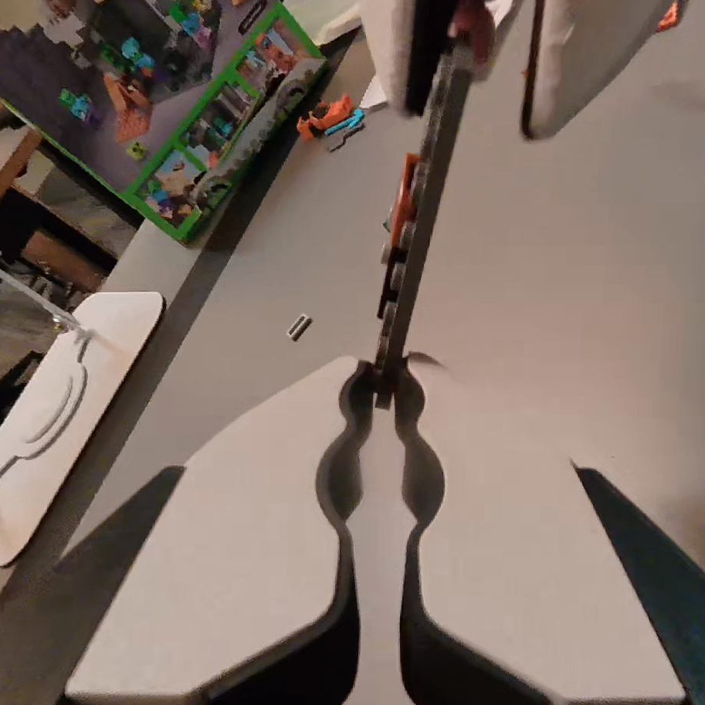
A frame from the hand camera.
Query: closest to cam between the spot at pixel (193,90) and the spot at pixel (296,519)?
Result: The nearer one is the spot at pixel (296,519).
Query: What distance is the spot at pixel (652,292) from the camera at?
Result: That's 22.8 centimetres.
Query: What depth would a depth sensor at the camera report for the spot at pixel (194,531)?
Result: Maybe 8.2 centimetres.
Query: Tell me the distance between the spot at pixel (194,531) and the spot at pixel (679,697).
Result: Roughly 6.0 centimetres.
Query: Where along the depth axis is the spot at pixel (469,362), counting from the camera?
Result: It's 26.6 centimetres away.
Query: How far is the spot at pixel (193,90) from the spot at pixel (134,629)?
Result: Around 48.5 centimetres, point to point.
